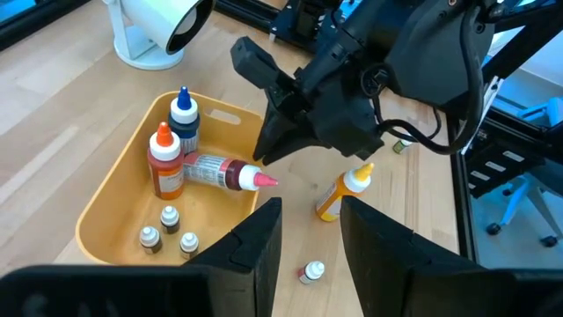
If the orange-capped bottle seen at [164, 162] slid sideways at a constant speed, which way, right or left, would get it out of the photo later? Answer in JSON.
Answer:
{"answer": "right"}
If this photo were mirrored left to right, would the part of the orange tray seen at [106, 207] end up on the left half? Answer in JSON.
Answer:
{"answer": "no"}
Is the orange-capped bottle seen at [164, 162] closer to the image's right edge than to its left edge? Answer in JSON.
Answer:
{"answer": "no"}
